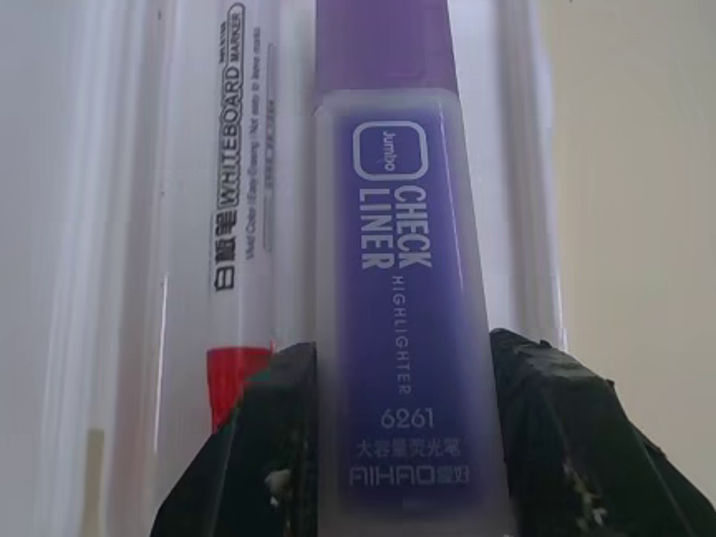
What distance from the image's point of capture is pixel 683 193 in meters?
0.140

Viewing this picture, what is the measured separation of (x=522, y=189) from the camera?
142mm

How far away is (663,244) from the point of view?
0.138 metres

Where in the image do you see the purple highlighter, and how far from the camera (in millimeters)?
(391, 236), 90 millimeters

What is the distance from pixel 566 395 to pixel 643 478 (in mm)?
13

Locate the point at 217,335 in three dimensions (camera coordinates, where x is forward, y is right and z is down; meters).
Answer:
(0.128, -0.027, 0.013)

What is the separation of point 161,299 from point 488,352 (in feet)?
0.252

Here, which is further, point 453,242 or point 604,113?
point 604,113

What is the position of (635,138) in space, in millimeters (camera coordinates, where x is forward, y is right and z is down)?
(144, 60, -28)

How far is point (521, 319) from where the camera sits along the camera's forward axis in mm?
134

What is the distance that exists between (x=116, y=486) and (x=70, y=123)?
0.271ft

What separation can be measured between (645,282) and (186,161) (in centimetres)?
10.1

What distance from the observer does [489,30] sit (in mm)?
152

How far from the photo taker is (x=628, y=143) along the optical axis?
144mm

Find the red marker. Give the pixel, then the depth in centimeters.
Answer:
(237, 171), 13.8 centimeters

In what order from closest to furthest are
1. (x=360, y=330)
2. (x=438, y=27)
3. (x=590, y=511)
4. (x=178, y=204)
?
(x=590, y=511), (x=360, y=330), (x=438, y=27), (x=178, y=204)

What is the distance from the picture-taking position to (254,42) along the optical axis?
14.6 cm

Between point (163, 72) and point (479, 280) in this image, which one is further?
point (163, 72)

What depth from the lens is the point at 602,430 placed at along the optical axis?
67 mm
